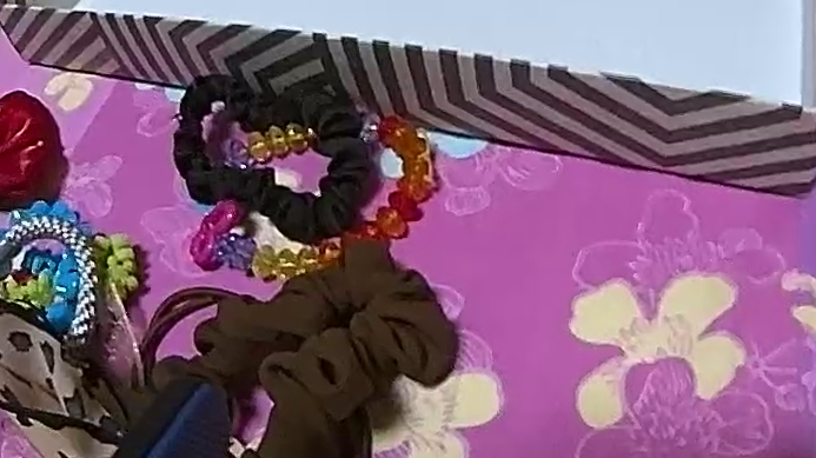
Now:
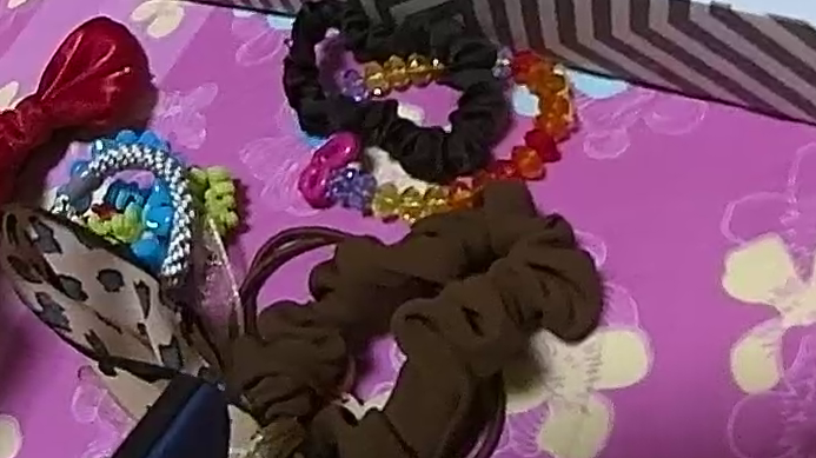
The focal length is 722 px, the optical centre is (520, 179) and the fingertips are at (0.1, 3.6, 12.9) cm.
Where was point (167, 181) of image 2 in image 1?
[73, 250]
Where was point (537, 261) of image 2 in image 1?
[391, 314]
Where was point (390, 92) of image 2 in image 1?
[271, 160]
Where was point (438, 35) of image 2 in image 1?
[309, 106]
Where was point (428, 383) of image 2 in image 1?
[292, 426]
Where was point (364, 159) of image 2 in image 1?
[247, 224]
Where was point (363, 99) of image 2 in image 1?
[246, 167]
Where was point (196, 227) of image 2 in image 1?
[99, 291]
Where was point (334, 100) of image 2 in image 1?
[219, 170]
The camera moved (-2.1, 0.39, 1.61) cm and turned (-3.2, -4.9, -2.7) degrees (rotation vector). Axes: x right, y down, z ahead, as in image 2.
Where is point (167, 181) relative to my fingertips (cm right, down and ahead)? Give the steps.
In image 1: (73, 250)
Lens distortion: too large to triangulate
Estimated depth ≈ 17.5 cm
Right of the camera ≈ -9.3 cm
Down from the camera ≈ 0.1 cm
Offset = (right, down, depth) - fingertips = (-9.3, 0.1, 17.5) - (0.1, 3.6, 12.9) = (-9.4, -3.5, 4.6) cm
Between the fingers? no
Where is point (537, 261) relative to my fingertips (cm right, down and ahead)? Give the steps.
In image 1: (391, 314)
Lens distortion: small
Corrected for the turn = (391, 314) rotated by (3.2, 4.9, 2.7) degrees = (450, 267)
Parallax in x = 450 - 537 = -87 px
Pixels from centre = 450 - 520 = -70 px
Depth = (focal length × move right - pixels from centre × move ahead) / parallax = (722 × (-2.1) - (-70) × 1.61) / (-87) = (-1516.2 - (-112.7)) / (-87) = -1403.5 / (-87) = 16.1 cm
Right of the camera = (x - centre x) × depth / focal length = (537 - 520) × 16.1 / 722 = 0.4 cm
Down from the camera = (y - centre y) × depth / focal length = (261 - 179) × 16.1 / 722 = 1.8 cm
Offset = (right, down, depth) - fingertips = (0.4, 1.8, 16.1) - (0.1, 3.6, 12.9) = (0.3, -1.8, 3.2) cm
Between the fingers? no
